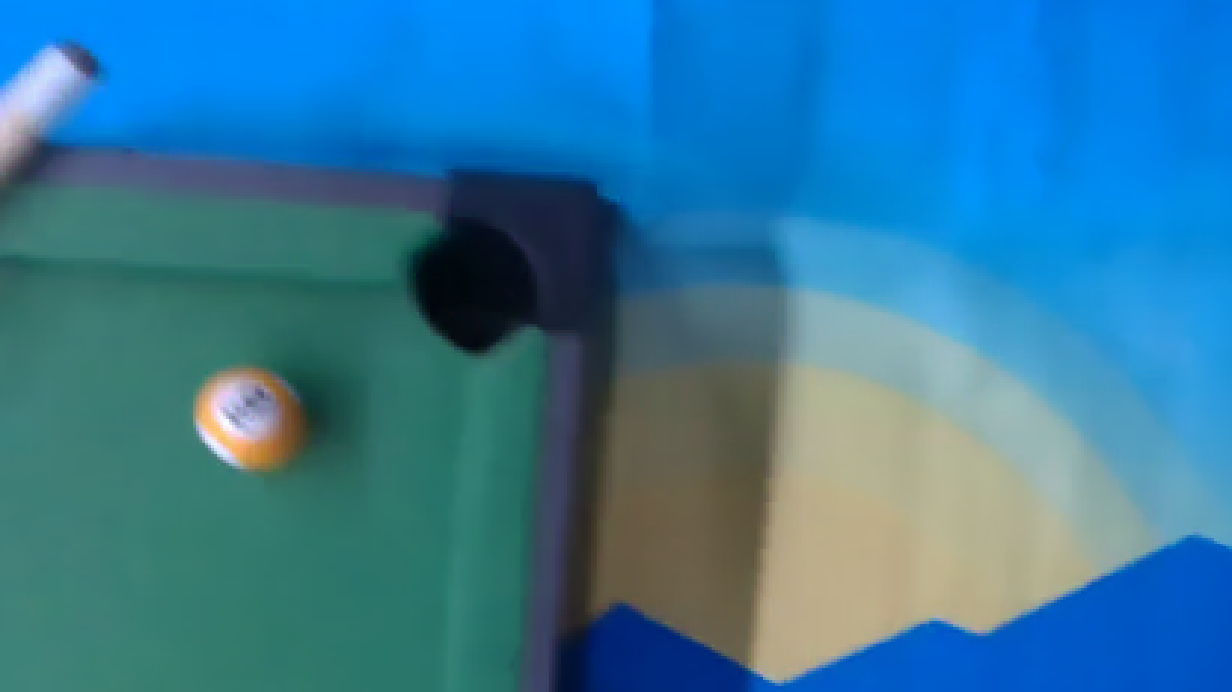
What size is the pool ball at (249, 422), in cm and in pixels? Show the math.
Actual span ~ 2.6 cm
Edges: (249, 369), (249, 470)
Span in pixels = 470 - 369 = 101 px
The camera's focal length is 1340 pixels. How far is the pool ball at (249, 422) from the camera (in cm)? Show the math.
Depth = focal length * actual span / span in pixels = 1340 * 2.6 / 101 = 34.5 cm
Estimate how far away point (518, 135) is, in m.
0.405
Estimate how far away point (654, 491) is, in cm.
42.8
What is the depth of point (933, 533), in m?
0.437
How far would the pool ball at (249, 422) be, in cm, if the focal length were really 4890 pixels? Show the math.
Depth = focal length * actual span / span in pixels = 4890 * 2.6 / 101 = 125.9 cm
